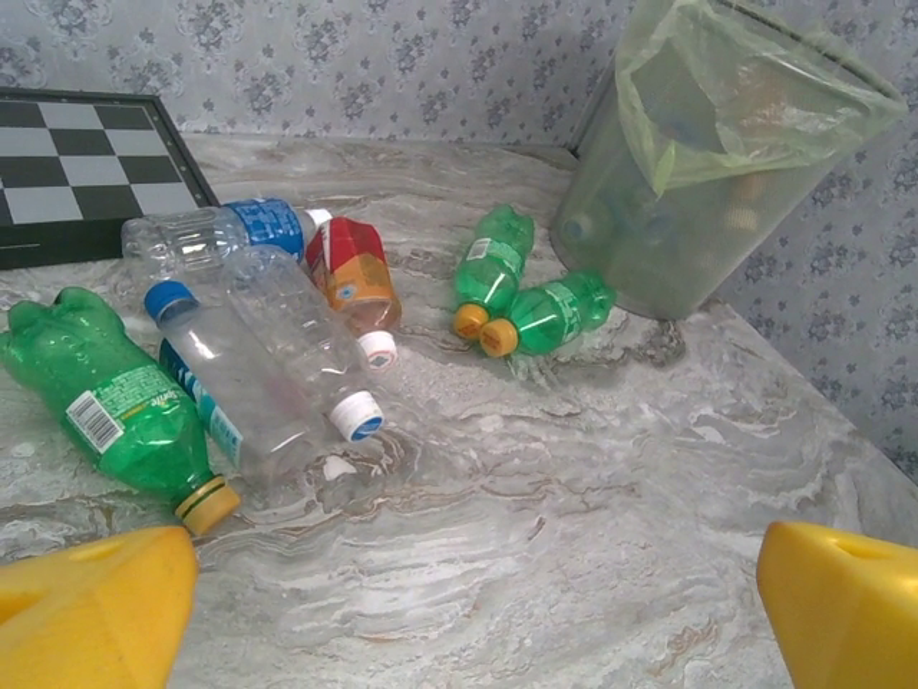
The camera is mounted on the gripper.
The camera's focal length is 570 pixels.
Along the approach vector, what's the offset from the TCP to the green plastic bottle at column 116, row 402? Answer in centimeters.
About 18.4 cm
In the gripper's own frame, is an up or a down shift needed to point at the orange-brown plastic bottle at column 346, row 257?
Down
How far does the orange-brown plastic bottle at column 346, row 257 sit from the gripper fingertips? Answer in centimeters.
About 37.9 cm
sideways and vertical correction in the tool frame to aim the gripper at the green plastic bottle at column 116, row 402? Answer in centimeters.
18.9 cm left / 8.4 cm down
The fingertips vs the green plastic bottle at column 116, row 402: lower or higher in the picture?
Lower
